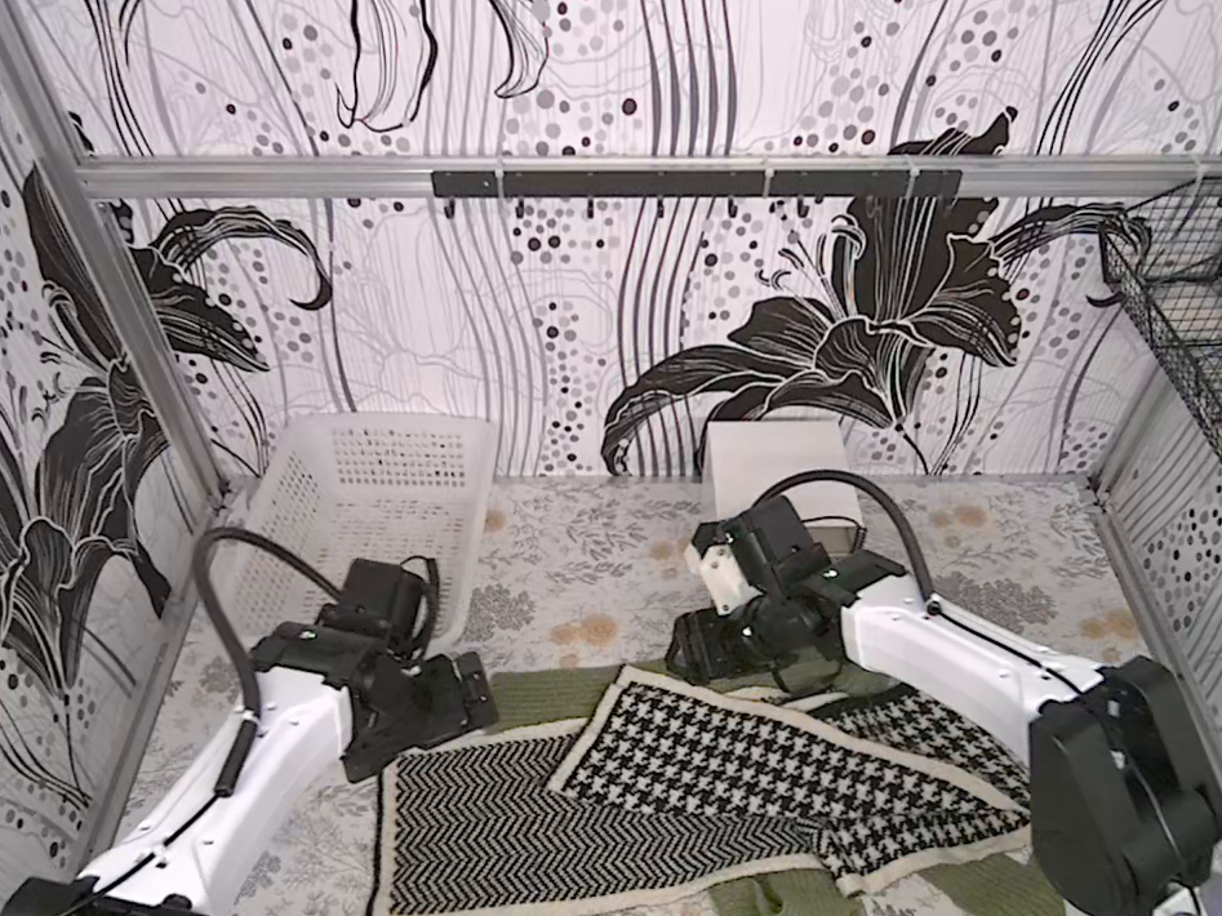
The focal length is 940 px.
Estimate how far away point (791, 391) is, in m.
1.177
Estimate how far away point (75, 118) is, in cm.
90.0
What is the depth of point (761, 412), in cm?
120.4
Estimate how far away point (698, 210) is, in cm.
99.6
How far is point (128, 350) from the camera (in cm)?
107.1
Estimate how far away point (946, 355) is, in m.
1.135
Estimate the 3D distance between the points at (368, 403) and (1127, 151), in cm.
87.7
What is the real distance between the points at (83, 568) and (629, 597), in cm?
58.7
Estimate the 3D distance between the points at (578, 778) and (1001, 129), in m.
0.765
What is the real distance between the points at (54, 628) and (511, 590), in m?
0.475
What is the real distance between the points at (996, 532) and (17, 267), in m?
1.101
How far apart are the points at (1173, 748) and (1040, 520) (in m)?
0.719
